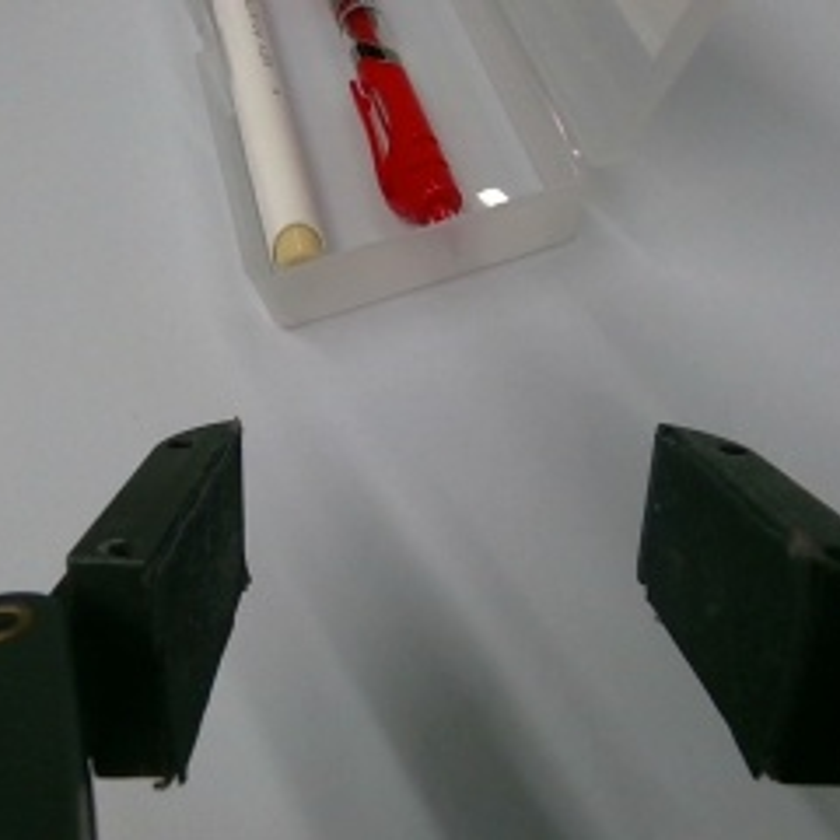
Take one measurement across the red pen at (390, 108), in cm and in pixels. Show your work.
Real span ≈ 1.4 cm
Opposite edges: (362, 120), (417, 98)
Span in pixels = √((417 − 362)² + (120 − 98)²) = 59 px
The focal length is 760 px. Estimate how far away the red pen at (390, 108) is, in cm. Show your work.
Depth = focal length × real span ÷ span in pixels = 760 × 1.4 ÷ 59 = 18.0 cm
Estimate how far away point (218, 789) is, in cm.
13.2
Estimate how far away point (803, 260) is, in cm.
15.6
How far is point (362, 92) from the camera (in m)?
0.188
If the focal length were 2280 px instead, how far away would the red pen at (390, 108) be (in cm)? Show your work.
Depth = focal length × real span ÷ span in pixels = 2280 × 1.4 ÷ 59 = 54.1 cm
